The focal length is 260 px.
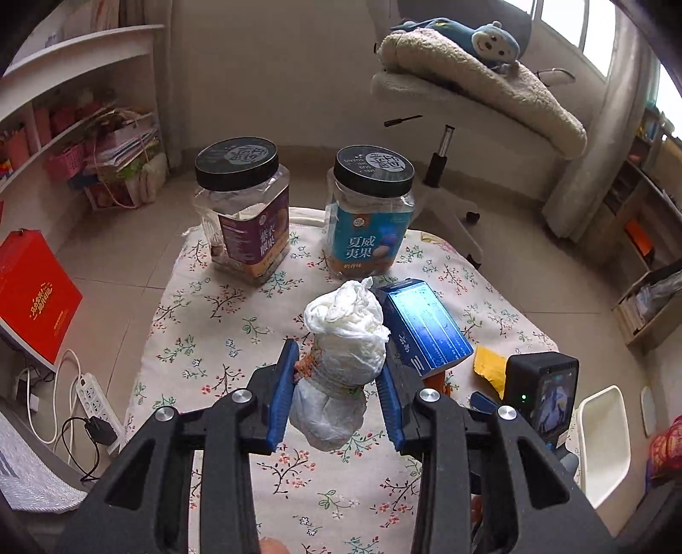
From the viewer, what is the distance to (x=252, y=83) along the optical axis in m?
0.799

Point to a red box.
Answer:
[35,294]

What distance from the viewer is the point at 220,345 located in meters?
0.279

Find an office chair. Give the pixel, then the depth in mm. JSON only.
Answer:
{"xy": [468, 97], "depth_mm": 401}

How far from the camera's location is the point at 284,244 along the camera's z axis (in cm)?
35.9

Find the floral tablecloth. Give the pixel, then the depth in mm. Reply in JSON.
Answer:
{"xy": [204, 323], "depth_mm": 291}

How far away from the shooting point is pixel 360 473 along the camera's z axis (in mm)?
209

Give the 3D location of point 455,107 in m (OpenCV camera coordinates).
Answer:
(0.242, -0.352, 0.401)

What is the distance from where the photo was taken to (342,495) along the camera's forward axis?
0.628 ft

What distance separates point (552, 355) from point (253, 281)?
13.02 inches

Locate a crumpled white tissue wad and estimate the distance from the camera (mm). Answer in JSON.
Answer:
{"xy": [343, 340], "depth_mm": 95}

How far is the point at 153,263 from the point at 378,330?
2.711ft

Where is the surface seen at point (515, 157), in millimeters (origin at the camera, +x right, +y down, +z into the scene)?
(938, -648, 1016)

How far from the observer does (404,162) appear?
0.937 ft

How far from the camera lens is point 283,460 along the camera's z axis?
210mm

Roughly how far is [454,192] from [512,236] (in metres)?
0.354

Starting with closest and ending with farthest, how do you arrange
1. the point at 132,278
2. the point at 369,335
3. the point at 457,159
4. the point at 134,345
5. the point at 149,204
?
the point at 369,335 → the point at 134,345 → the point at 132,278 → the point at 149,204 → the point at 457,159

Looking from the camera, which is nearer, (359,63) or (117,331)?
(117,331)

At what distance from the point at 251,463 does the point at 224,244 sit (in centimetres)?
24.4

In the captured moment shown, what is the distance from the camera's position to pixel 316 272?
36.4cm

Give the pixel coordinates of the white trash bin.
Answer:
(605,444)

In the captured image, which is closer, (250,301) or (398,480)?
(398,480)
